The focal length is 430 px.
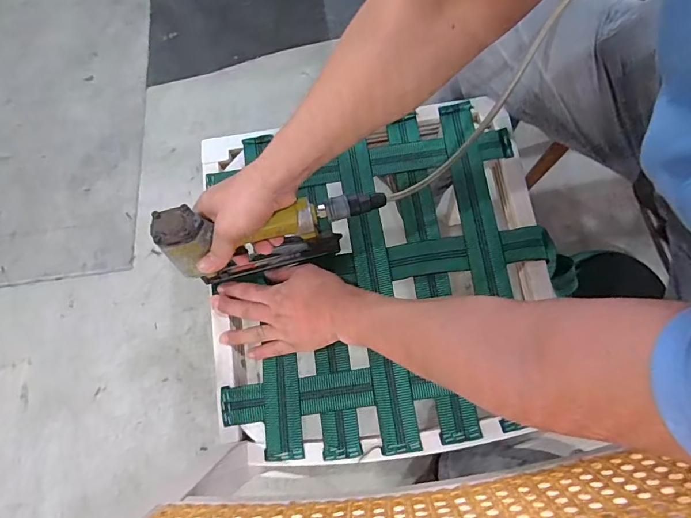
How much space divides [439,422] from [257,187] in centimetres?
33.7

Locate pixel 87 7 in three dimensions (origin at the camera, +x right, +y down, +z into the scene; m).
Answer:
(-0.798, -0.778, 1.343)

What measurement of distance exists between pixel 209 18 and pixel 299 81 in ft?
1.245

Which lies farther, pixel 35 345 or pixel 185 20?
pixel 185 20

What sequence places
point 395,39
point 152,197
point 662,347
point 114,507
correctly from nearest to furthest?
point 662,347
point 395,39
point 114,507
point 152,197

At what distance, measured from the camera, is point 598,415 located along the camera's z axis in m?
0.266

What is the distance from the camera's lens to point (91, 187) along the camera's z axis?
111.6cm

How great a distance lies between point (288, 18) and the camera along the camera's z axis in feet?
4.247

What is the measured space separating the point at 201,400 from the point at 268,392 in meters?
0.482

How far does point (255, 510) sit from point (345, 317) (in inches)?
8.15

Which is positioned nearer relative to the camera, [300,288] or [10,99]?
[300,288]

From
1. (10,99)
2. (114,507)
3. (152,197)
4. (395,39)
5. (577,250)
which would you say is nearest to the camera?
(395,39)

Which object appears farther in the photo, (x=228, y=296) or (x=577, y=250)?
(x=577, y=250)

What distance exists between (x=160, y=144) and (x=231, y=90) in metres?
0.240

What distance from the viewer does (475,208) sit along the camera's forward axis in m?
0.590

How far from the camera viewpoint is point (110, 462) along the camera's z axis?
91.7 centimetres

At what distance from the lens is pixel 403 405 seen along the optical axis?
52.0 centimetres

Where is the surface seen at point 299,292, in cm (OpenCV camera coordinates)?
(-5.4, 4.0, 51.2)

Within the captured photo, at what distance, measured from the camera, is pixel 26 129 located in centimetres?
118.4

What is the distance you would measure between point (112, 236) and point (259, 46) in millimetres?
679

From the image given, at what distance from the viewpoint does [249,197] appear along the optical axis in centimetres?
43.6

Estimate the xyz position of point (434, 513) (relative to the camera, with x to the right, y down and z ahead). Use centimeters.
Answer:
(5.8, 16.6, 28.3)

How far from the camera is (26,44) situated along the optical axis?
4.176 feet
